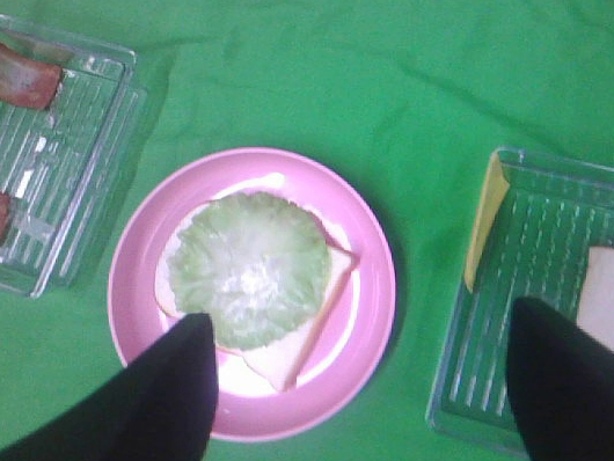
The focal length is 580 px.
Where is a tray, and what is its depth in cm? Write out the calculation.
Position in the image: (56, 156)
Edge pixels: (62, 31), (62, 284)
Size in pixels = 284 - 31 = 253 px
True size ~ 21.5 cm
Depth = focal length * true size / size in pixels = 580 * 21.5 / 253 = 49.3 cm
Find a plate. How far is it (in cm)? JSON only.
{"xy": [254, 414], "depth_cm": 41.4}
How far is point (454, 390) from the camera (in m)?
0.419
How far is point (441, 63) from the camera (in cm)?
46.6
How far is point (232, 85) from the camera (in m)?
0.479
